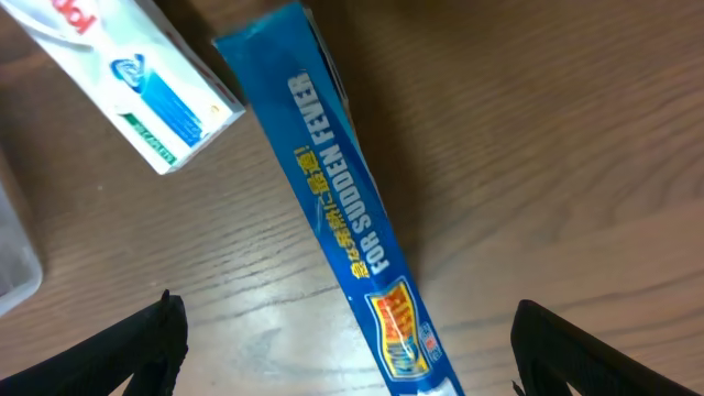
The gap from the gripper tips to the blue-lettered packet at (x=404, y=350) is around 2.6 centimetres.
